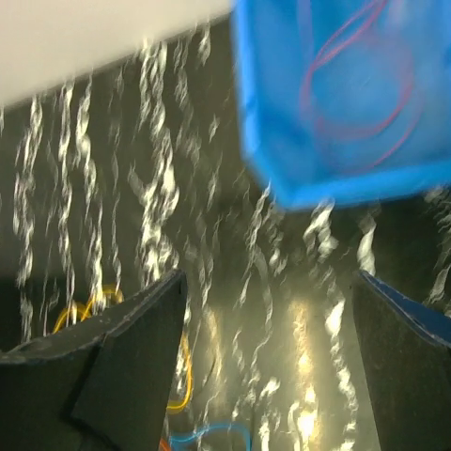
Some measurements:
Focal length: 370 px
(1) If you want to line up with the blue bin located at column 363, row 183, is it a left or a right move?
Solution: Right
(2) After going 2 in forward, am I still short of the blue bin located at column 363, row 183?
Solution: Yes
